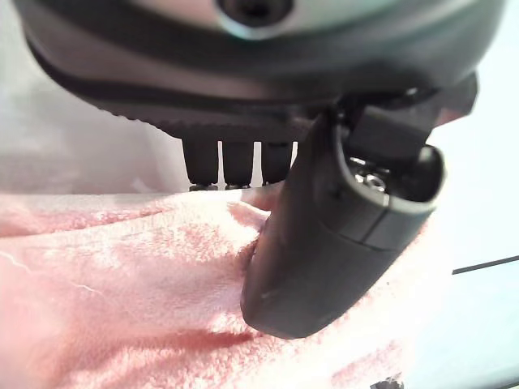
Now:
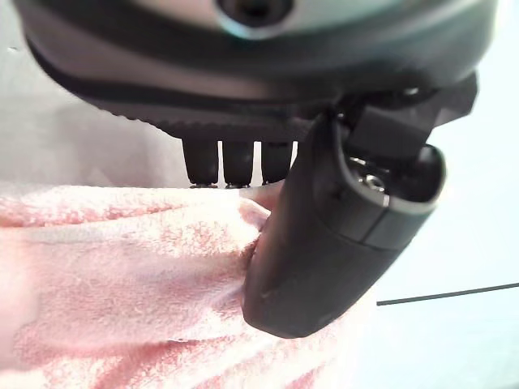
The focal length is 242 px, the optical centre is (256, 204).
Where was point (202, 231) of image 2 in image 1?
moved
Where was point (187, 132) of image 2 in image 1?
on the gripper
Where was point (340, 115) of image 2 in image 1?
on the gripper
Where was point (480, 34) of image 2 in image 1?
on the gripper
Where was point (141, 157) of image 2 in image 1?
moved
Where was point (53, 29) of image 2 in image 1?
on the gripper
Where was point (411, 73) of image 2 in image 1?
on the gripper
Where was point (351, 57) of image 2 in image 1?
on the gripper
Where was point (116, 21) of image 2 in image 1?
on the gripper
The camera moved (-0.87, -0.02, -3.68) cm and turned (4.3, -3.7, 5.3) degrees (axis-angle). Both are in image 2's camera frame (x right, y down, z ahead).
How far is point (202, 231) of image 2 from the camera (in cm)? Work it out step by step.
Same point in image 1: it moved, so can't triangulate
Depth ≈ 6.0 cm
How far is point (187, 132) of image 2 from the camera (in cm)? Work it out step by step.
Same point in image 1: it moves with the camera, so can't triangulate
Depth ≈ 5.4 cm
